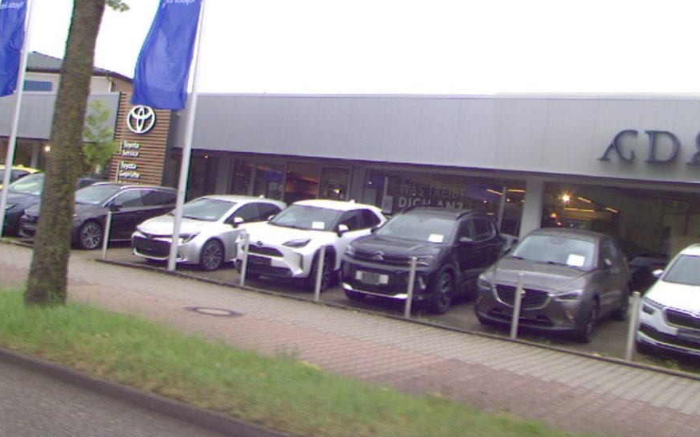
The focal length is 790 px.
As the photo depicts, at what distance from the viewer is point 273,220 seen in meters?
15.5

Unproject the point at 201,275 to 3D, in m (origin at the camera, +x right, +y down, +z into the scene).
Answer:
(-2.86, 1.06, 15.10)

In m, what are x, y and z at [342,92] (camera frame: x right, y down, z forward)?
(-0.20, -2.95, 19.22)

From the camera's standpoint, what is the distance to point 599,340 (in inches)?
479

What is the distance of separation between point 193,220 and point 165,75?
287 cm

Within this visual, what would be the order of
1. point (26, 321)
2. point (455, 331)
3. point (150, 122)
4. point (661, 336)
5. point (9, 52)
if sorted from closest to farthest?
point (26, 321)
point (661, 336)
point (455, 331)
point (9, 52)
point (150, 122)

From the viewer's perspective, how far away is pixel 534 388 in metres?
8.03

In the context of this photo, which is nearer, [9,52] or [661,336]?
[661,336]

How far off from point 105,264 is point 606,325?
9.24 meters

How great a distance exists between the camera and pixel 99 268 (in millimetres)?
14135

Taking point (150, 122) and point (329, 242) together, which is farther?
point (150, 122)

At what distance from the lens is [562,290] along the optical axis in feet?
37.3

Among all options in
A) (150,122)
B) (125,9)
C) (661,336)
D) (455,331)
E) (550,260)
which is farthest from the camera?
(150,122)

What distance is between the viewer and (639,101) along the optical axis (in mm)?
15263

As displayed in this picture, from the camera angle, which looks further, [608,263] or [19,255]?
[19,255]

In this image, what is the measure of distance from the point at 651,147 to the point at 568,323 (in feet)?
16.6

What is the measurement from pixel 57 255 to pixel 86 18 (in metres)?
2.18

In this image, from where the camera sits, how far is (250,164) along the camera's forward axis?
2614 centimetres

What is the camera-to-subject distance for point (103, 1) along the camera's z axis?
7.52 meters

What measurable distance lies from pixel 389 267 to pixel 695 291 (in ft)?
14.9

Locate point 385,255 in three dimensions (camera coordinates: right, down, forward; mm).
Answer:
(582, 596, 12910)

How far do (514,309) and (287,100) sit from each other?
417 inches

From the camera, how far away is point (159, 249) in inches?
600
